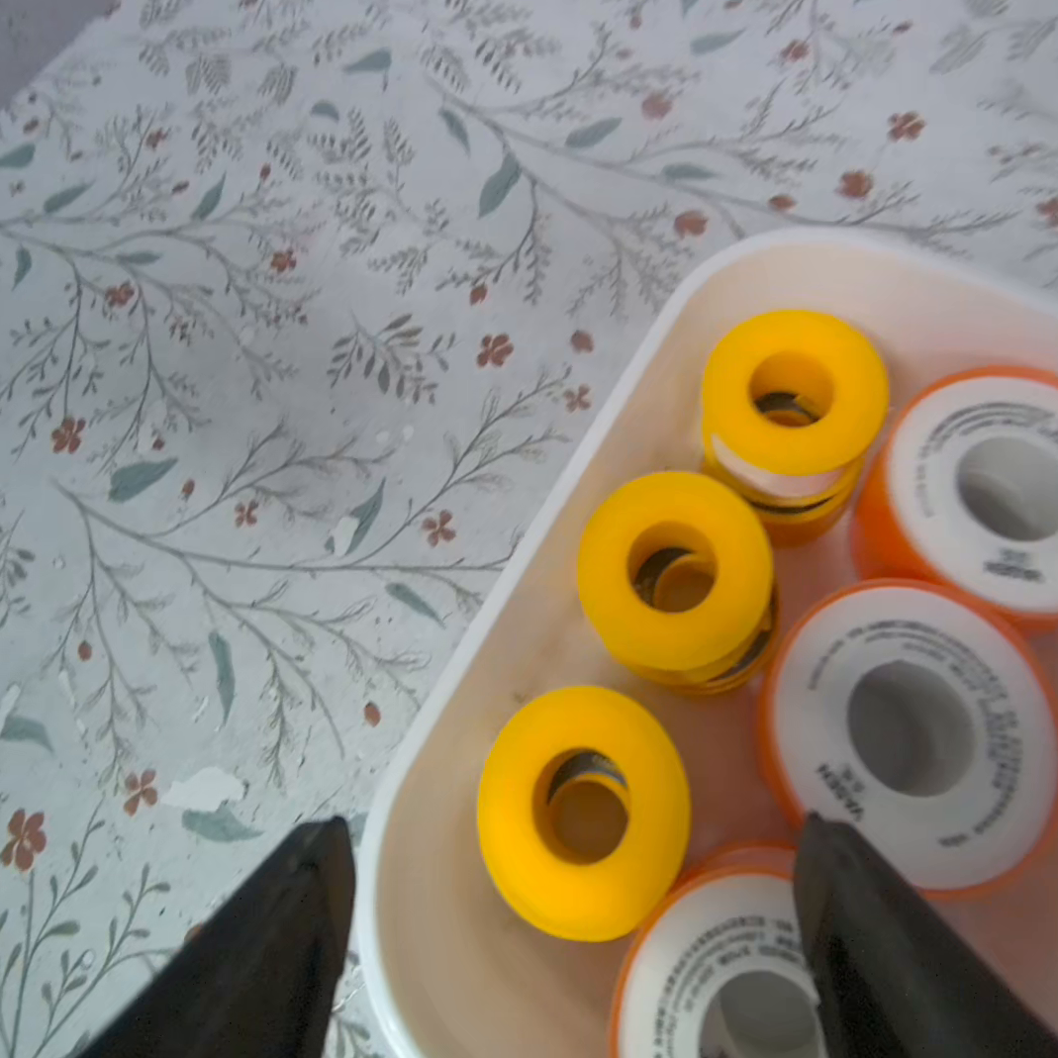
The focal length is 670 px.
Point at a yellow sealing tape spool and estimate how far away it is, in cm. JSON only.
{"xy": [583, 772], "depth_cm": 21.1}
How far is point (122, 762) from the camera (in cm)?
25.4
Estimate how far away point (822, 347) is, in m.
0.22
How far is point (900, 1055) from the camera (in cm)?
7.6
